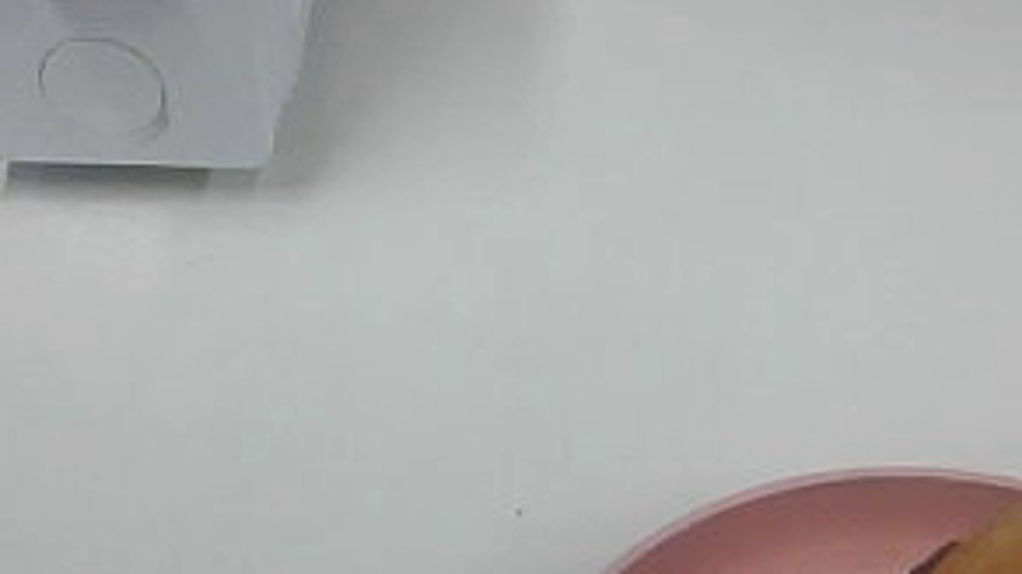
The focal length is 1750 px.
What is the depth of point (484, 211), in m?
0.52
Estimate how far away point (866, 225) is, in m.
0.52
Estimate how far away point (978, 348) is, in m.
0.48
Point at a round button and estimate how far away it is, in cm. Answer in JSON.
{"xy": [99, 85], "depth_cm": 49.9}
